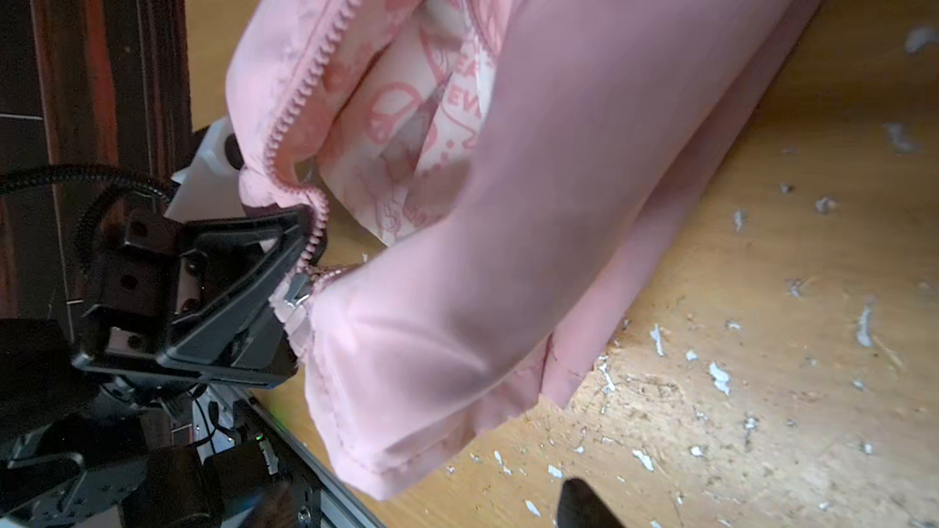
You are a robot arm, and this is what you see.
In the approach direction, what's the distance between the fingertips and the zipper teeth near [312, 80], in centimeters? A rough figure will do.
9 cm
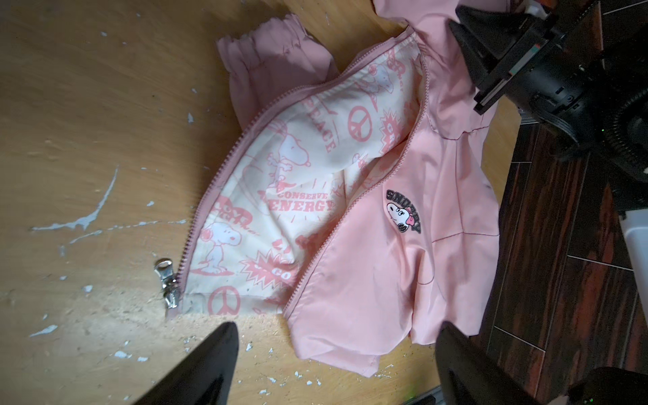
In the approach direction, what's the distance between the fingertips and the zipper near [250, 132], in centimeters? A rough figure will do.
11 cm
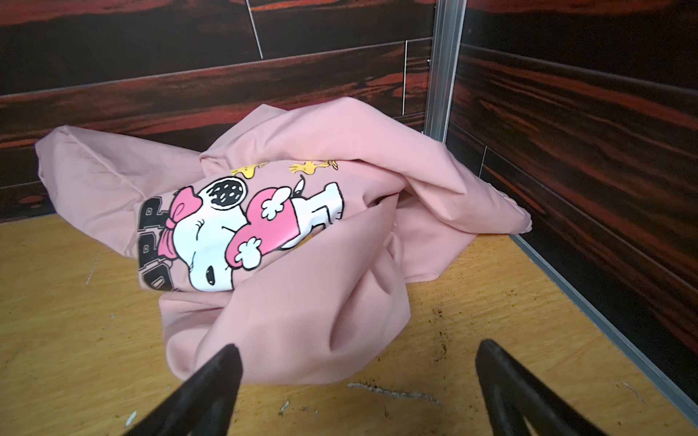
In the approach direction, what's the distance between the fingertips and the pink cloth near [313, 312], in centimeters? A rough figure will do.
4 cm
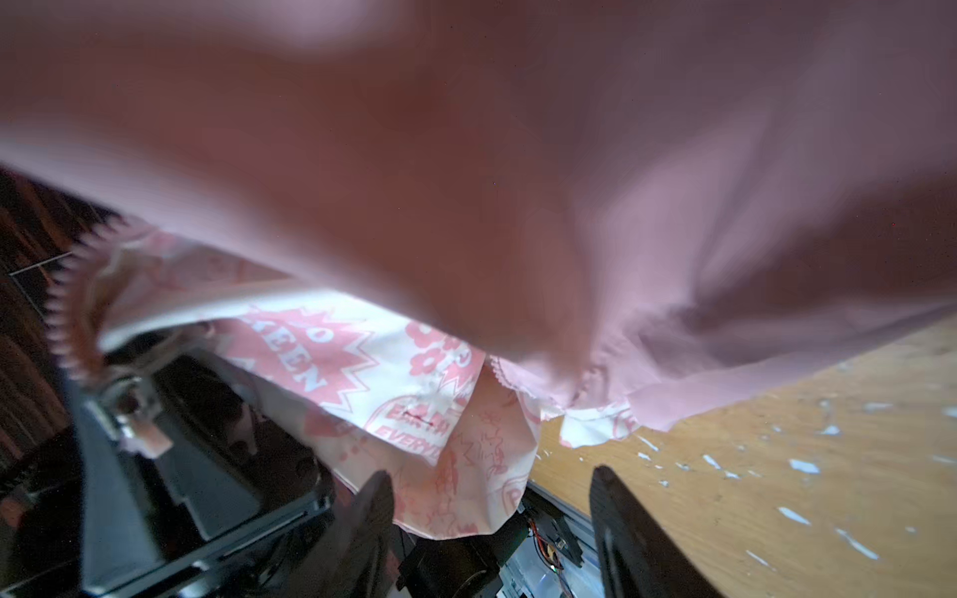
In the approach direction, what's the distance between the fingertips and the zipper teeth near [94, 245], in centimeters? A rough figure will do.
2 cm
